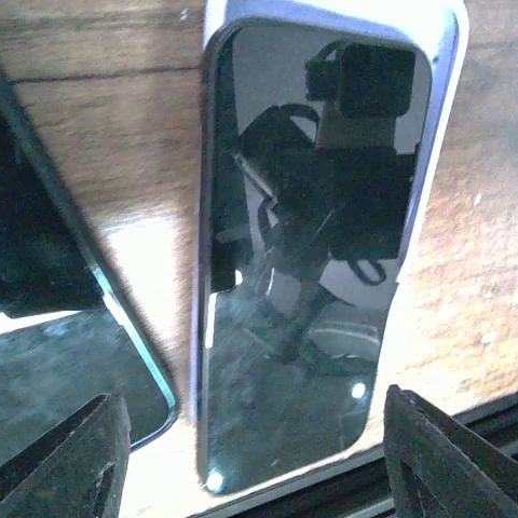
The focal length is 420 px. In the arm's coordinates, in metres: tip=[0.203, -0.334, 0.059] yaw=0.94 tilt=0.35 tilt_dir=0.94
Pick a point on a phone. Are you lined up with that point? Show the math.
Phone: at (329, 94)
Where the gripper would land: (210, 325)
Offset right in the image ≈ 0.037 m
Offset up in the image ≈ 0.065 m
Image right, in the arm's axes = (cos(yaw), sin(yaw)) = (cos(0.94), sin(0.94)) = (0.590, 0.808)
Image up, in the arm's axes = (-sin(yaw), cos(yaw)) = (-0.808, 0.590)
Move = offset right × image right + offset up × image up = 0.037 × (0.590, 0.808) + 0.065 × (-0.808, 0.590) = (-0.031, 0.068) m
Target = tip + move = (0.203, -0.334) + (-0.031, 0.068) = (0.172, -0.266) m
Length of the move = √((-0.031)² + 0.068²) = 0.075 m
Lined up (within 0.02 m)? 0.075 ≥ 0.02, so no
